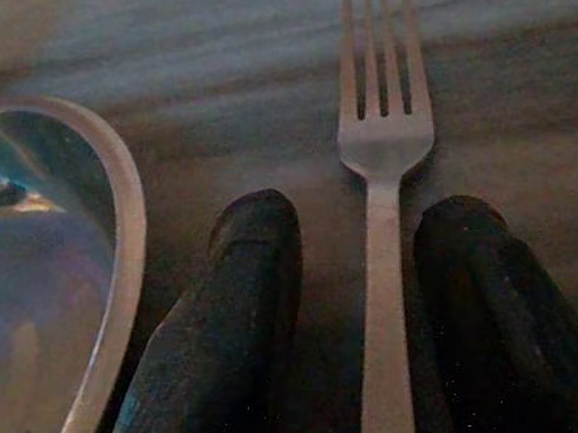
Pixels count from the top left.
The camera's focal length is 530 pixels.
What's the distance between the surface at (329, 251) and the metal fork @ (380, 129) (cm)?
3.9 cm or so.
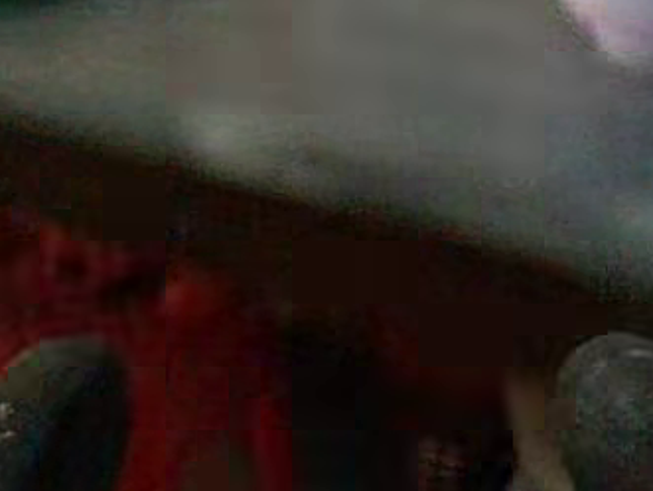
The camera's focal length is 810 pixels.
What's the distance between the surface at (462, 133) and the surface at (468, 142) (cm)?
0.7 cm or so.
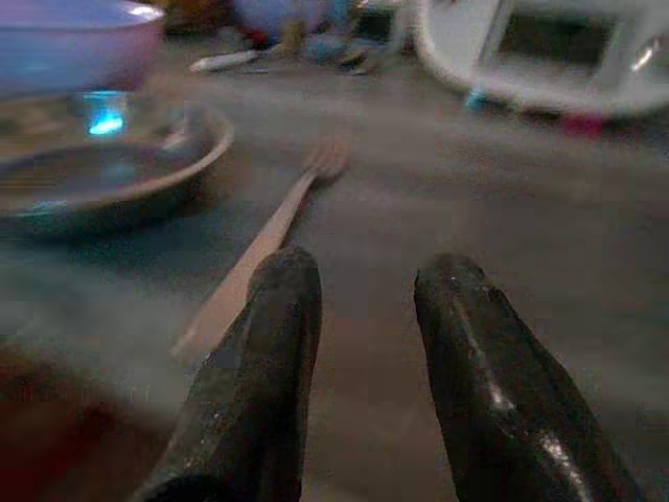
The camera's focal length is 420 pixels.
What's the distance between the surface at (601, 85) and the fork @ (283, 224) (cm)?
33.3 cm or so.
